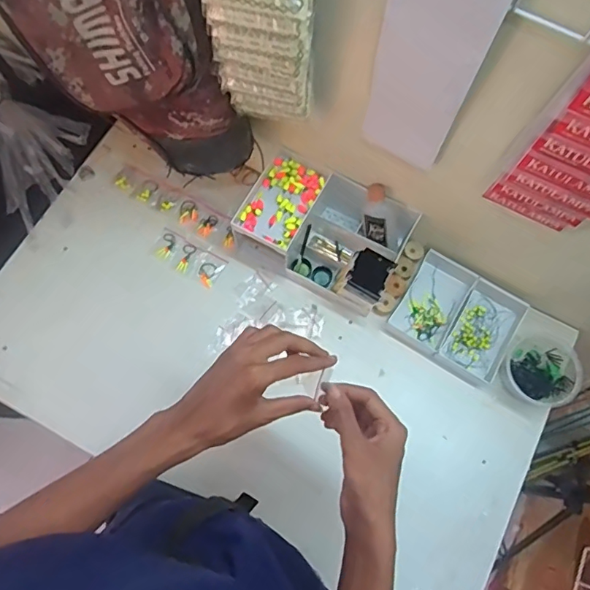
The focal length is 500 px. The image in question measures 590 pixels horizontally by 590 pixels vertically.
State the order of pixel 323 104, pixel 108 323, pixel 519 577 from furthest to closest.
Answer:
1. pixel 519 577
2. pixel 108 323
3. pixel 323 104

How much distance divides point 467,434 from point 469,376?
0.271 feet

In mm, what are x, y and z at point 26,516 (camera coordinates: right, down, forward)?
(-216, 178, 401)

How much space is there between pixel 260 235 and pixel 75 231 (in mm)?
308

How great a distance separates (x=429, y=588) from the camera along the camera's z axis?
0.64 meters

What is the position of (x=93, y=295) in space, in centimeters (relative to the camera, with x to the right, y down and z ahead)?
(-30.8, 0.1, 76.3)

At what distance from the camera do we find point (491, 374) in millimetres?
720

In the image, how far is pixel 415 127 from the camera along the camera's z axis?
1.728ft

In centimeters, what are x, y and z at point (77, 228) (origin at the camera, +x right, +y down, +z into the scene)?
(-34.3, -10.5, 78.7)

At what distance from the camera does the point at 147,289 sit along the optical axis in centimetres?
76.5

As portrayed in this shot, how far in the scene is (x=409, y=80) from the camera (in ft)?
1.58

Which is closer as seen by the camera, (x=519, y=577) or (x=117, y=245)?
(x=117, y=245)

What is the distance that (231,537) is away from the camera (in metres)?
0.47

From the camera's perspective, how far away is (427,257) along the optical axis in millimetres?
767

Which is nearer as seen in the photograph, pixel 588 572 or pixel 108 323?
pixel 108 323

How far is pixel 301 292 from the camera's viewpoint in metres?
0.76

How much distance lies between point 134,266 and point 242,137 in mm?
269

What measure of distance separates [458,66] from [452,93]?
0.03 meters

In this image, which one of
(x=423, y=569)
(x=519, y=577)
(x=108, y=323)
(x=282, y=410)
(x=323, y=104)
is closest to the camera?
(x=282, y=410)

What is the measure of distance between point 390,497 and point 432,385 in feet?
1.02

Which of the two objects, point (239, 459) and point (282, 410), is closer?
point (282, 410)

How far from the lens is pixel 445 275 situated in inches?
30.16

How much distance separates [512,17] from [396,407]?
0.51 metres
